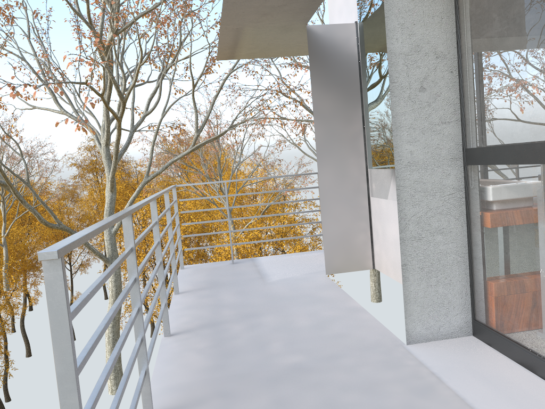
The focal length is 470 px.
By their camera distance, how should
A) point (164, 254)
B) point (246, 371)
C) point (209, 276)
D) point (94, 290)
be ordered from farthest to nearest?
point (209, 276), point (164, 254), point (246, 371), point (94, 290)

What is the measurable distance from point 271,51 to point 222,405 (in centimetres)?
396

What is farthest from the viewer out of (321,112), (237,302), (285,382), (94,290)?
(321,112)

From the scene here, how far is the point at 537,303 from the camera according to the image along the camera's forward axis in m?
2.10

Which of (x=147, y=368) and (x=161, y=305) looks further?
(x=161, y=305)

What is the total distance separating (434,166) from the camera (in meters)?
2.64

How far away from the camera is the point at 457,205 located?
2.67 metres

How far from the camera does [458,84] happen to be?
263cm

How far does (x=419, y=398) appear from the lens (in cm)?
210

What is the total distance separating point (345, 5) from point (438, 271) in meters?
3.06

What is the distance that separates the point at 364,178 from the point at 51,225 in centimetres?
1184

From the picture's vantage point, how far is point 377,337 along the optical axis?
2830 mm

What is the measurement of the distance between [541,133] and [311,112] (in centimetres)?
1596

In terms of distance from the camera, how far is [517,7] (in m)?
3.66

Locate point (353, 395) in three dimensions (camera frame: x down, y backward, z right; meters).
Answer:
(0.90, -2.17, 0.37)

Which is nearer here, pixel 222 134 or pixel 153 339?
pixel 153 339

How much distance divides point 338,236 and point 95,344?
335 centimetres

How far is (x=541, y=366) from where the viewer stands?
2.18m

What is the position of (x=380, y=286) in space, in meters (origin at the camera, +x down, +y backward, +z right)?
(3.75, -20.36, 4.65)

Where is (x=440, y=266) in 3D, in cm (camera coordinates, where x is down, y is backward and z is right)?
(38, -268, 96)

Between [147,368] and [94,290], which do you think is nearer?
[94,290]

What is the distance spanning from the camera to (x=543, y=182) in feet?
7.52

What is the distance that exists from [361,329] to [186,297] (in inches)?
67.4
